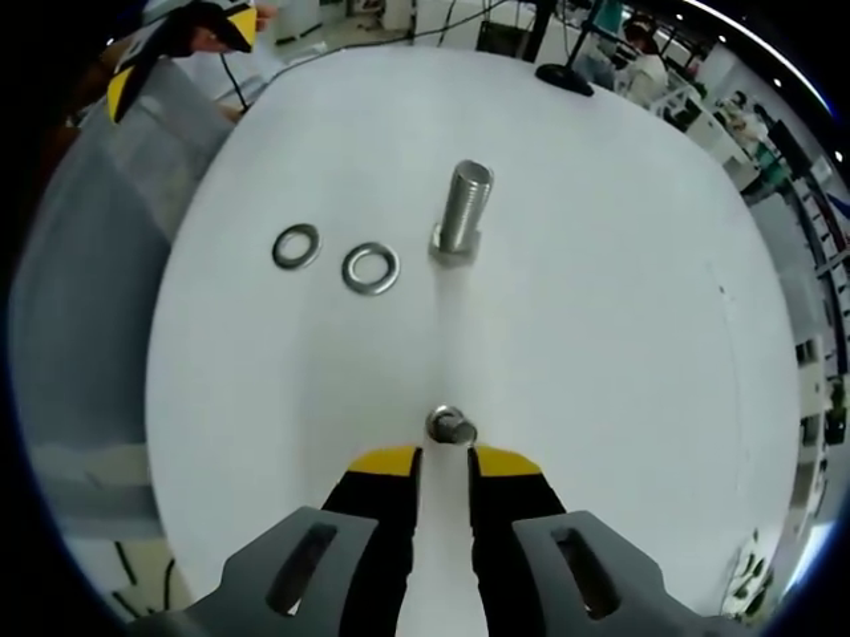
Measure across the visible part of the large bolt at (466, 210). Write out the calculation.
Real size ~ 1.8 cm
Edges: (446, 204), (481, 215)
Size in the image = sqrt((481 - 446)**2 + (215 - 204)**2) = 37 px
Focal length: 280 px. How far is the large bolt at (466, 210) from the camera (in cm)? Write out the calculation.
Depth = focal length * real size / size in the image = 280 * 1.8 / 37 = 13.6 cm
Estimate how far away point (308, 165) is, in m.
0.192
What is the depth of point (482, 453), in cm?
9.6
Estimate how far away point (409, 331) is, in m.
0.157
